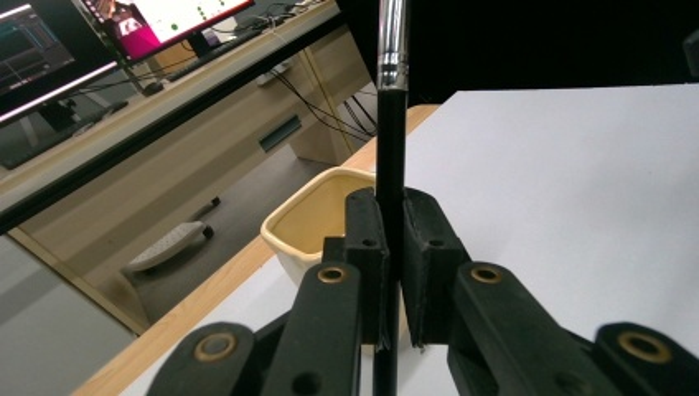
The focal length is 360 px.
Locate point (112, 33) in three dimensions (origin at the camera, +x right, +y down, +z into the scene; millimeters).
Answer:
(-943, -651, 1408)

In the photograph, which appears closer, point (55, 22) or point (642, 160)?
point (642, 160)

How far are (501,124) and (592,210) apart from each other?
0.18 m

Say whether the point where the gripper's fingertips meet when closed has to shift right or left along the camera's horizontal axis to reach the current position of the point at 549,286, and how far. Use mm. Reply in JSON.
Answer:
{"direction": "right", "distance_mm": 130}

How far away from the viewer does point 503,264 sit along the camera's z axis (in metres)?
0.28

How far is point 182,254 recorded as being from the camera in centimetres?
188.8

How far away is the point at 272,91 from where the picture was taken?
1.47 meters

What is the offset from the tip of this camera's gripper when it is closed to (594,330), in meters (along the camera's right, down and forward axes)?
(0.138, 0.073, 0.101)

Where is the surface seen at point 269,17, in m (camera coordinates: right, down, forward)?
(-0.365, -0.814, 1.607)

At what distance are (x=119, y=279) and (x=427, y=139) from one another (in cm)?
171.0

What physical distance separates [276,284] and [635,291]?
0.974ft

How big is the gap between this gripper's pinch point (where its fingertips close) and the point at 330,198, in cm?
17.1

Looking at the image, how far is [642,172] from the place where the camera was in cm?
29.3

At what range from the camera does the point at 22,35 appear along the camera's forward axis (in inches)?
50.01

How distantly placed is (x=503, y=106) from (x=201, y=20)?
153.6 centimetres

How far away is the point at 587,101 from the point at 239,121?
1.26m

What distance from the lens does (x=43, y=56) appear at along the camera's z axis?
1.32m

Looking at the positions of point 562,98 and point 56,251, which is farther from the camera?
point 56,251

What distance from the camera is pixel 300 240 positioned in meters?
0.27

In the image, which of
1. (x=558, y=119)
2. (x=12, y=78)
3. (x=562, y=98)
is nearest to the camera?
(x=558, y=119)

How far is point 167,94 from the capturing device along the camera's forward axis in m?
1.19

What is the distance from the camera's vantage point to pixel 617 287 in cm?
22.9

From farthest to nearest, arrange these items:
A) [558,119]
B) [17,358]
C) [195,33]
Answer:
[195,33], [17,358], [558,119]

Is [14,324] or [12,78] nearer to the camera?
[14,324]

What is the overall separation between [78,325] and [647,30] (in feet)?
6.25

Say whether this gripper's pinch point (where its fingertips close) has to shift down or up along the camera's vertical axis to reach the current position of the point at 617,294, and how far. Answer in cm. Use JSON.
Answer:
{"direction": "down", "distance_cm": 5.4}

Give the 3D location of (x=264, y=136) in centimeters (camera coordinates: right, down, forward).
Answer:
(-36.2, -26.0, 150.9)
